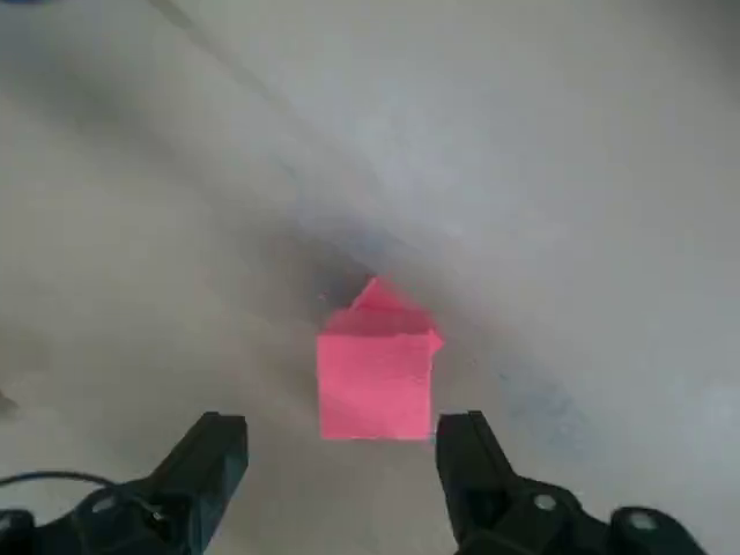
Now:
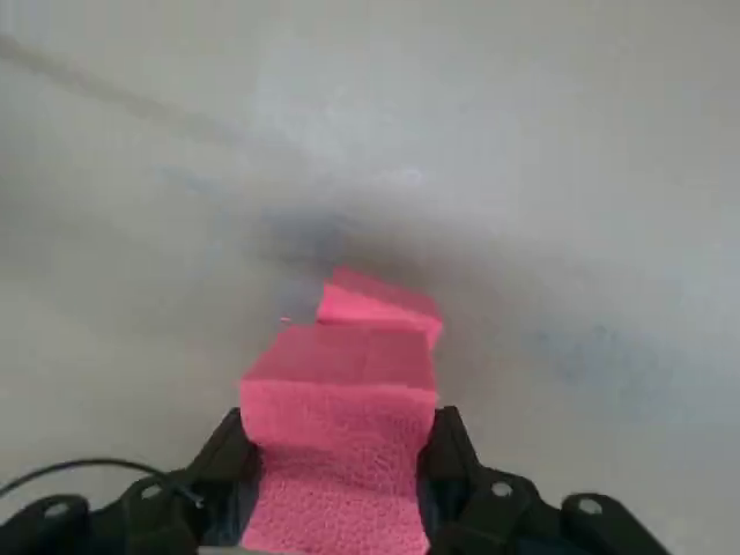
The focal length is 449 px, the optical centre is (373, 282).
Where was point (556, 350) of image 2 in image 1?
[513, 396]
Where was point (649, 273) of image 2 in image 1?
[599, 362]
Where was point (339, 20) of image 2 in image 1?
[444, 101]
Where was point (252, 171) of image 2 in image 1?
[340, 184]
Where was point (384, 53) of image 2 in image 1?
[467, 137]
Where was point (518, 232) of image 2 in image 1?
[516, 299]
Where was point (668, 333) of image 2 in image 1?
[598, 412]
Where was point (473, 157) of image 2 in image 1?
[503, 233]
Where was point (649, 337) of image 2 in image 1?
[583, 409]
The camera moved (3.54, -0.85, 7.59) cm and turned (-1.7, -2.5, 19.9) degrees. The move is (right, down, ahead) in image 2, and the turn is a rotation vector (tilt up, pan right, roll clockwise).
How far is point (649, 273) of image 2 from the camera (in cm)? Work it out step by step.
In image 1: (599, 362)
Lens distortion: small
With the camera's turn undone = (599, 362) rotated by (1.7, 2.5, -19.9) degrees = (635, 264)
Shift in x = 635 − 649 = -14 px
Pixels from centre = 635 − 373 = 262 px
Depth = (focal length × move right − pixels from centre × move ahead) ÷ shift = (449 × 3.54 − 262 × 7.59) ÷ (-14) = (1589.46 − 1988.58) ÷ (-14) = -399.12 ÷ (-14) = 28.5 cm
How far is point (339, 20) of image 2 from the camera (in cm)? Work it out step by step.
In image 1: (444, 101)
Lens distortion: small
With the camera's turn undone = (444, 101) rotated by (1.7, 2.5, -19.9) degrees = (395, 68)
Shift in x = 395 − 339 = 56 px
Pixels from centre = 395 − 373 = 22 px
Depth = (focal length × move right − pixels from centre × move ahead) ÷ shift = (449 × 3.54 − 22 × 7.59) ÷ 56 = (1589.46 − 166.98) ÷ 56 = 1422.48 ÷ 56 = 25.4 cm
